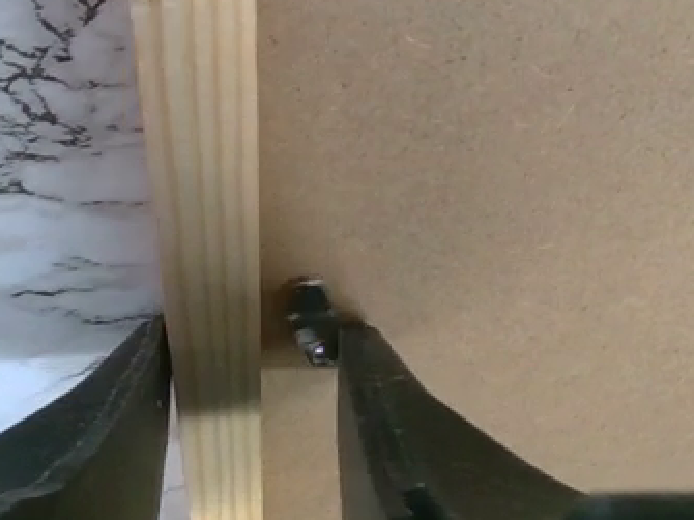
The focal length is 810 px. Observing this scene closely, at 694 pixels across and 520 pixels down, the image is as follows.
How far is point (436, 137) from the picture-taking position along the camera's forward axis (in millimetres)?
136

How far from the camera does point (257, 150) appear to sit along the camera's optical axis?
118 mm

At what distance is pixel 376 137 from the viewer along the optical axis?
133 millimetres

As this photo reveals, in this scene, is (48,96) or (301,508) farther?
(301,508)

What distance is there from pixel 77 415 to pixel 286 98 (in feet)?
0.185

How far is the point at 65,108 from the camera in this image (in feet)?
0.383

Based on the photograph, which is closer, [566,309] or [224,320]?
[224,320]

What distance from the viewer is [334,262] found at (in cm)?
14.7

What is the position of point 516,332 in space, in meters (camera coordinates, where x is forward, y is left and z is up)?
(0.172, -0.035, -0.015)

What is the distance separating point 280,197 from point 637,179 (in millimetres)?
68

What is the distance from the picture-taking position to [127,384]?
10.9cm

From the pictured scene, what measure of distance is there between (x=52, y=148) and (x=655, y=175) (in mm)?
107

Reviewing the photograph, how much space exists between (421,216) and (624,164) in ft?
0.128

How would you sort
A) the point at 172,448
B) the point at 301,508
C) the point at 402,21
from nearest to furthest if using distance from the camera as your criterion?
1. the point at 402,21
2. the point at 172,448
3. the point at 301,508

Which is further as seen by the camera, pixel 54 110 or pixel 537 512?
pixel 54 110

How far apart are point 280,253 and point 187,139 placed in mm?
36

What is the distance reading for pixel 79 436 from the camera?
91mm

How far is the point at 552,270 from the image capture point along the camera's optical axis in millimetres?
163

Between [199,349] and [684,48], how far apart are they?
9.6 centimetres

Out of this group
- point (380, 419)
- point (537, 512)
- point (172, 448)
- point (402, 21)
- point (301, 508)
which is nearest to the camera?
point (537, 512)

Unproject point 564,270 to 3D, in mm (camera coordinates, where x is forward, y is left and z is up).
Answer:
(164, -43, -2)

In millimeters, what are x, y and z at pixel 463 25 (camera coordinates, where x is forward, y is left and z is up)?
(124, -18, 36)

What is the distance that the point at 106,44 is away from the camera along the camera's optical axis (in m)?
0.112
